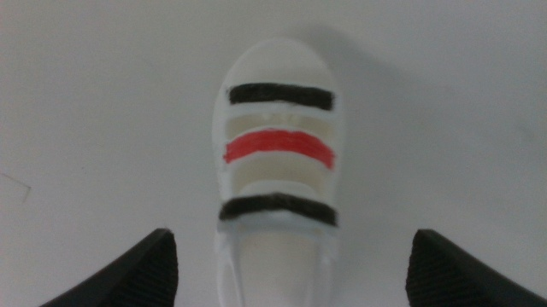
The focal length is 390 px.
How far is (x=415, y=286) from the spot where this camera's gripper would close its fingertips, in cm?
3.6

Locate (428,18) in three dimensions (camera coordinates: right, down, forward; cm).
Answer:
(7.4, -6.4, 18.6)

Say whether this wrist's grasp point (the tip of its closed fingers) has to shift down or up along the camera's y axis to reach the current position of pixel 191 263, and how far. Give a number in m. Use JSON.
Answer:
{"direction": "down", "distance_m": 0.021}

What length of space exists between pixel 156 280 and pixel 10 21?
15.3cm

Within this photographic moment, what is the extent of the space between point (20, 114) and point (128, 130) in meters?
0.049

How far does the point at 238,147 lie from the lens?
162mm

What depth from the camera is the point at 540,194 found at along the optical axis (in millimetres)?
186

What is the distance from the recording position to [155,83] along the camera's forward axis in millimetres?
182

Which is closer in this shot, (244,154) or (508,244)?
(244,154)

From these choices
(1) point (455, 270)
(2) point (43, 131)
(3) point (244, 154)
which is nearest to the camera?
(1) point (455, 270)

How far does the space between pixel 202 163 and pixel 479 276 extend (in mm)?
128

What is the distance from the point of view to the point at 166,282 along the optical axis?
0.108 m

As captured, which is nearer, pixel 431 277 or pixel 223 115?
pixel 431 277

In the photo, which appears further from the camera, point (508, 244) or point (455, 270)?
point (508, 244)

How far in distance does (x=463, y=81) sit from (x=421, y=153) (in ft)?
0.132

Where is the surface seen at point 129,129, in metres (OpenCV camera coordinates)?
(-0.068, -0.011, 0.182)

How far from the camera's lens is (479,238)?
18.6cm

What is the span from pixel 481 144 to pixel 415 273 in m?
0.101

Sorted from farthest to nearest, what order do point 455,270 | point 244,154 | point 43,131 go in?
point 43,131
point 244,154
point 455,270

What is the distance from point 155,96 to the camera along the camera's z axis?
18.3 centimetres

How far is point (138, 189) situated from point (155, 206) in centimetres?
1.1

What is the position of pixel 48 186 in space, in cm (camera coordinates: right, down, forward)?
(-10.5, 1.6, 18.1)

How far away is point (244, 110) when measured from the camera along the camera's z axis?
167 millimetres

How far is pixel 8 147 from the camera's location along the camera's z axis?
17.9cm

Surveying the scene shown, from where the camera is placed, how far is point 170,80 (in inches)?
7.20

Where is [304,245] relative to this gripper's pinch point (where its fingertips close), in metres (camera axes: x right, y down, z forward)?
(0.008, 0.013, 0.067)

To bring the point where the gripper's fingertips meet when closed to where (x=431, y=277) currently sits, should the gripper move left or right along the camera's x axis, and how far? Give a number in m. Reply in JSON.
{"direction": "right", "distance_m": 0.035}
